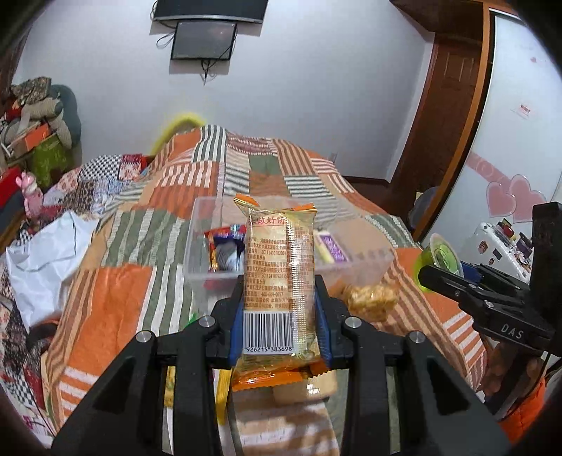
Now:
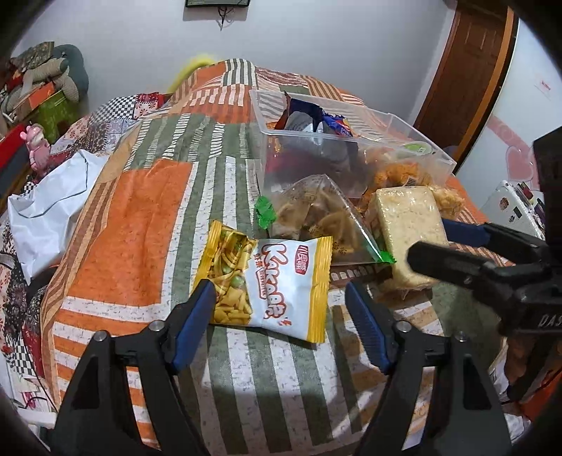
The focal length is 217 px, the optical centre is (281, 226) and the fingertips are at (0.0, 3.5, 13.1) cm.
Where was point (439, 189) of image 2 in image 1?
[366, 292]
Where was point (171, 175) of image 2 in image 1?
[135, 279]
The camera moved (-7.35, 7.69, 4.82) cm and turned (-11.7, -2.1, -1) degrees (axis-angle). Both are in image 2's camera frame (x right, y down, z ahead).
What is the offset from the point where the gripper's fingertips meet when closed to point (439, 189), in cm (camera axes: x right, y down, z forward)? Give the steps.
In image 1: (366, 292)
Lens distortion: too large to triangulate
Estimated depth ~ 20.0 cm
Right of the camera ~ 18.3 cm
Down from the camera ~ -4.4 cm
Offset = (right, down, depth) - fingertips = (18.3, -4.4, 20.0) - (0.0, 3.5, 13.1) = (18.3, -7.9, 6.9) cm
If I closed now, would that point be between the fingertips? no
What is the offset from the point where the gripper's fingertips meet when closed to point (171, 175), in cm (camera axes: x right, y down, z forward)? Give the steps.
In image 1: (135, 279)
Lens distortion: too large to triangulate
Estimated depth ~ 21.6 cm
Right of the camera ~ -12.4 cm
Down from the camera ~ -5.8 cm
Offset = (right, down, depth) - fingertips = (-12.4, -5.8, 21.6) - (0.0, 3.5, 13.1) = (-12.4, -9.3, 8.5) cm
If I closed now, would that point be between the fingertips? no
